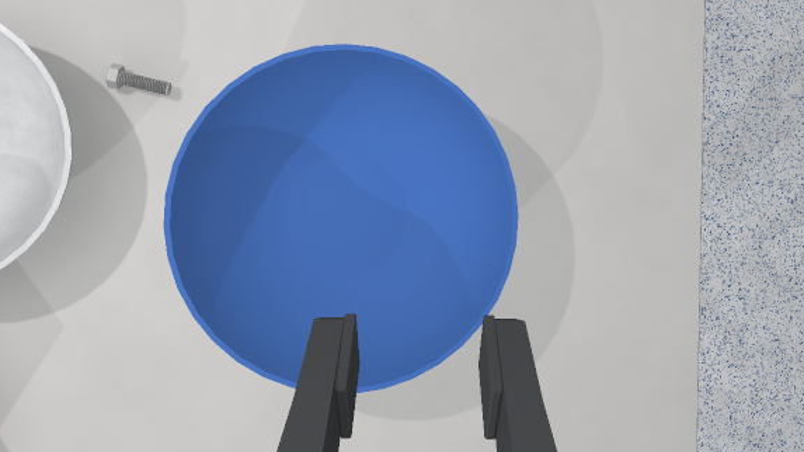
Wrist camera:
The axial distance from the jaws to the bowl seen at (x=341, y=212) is 222 mm.
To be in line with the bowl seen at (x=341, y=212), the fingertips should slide 53 mm to the left.
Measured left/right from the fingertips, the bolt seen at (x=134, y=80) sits 169 mm to the left.
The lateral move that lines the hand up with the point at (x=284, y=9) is 87 mm to the left.
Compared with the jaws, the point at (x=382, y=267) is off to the left.
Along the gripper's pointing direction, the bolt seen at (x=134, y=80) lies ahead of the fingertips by 246 mm.
